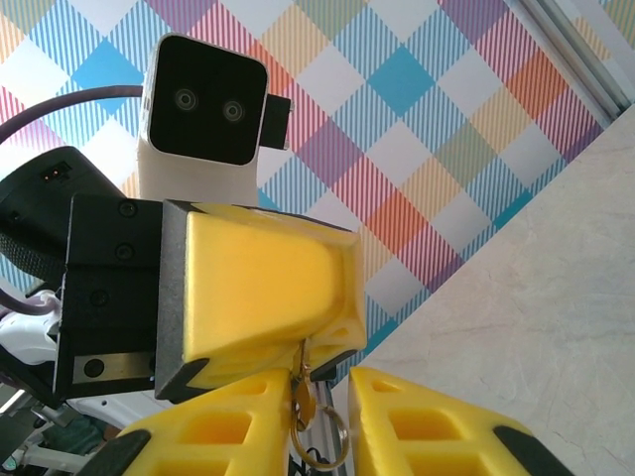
Q1. distance from camera to the spot at pixel column 477, row 125 in mm?
A1. 696mm.

Q2. The spot at pixel column 523, row 397 vs the spot at pixel column 365, row 410: how much deeper into the scene is the first in mm?
A2. 321mm.

Q3. Distance of the spot at pixel column 185, row 260 from the lens in mm?
A3. 90mm.

Q4. Which is the more faraway one, the spot at pixel column 518, row 280 or the spot at pixel column 511, row 203?
A4. The spot at pixel column 511, row 203.

Q5. i need the depth for the spot at pixel column 278, row 368
In mm, please.
A5. 88mm.

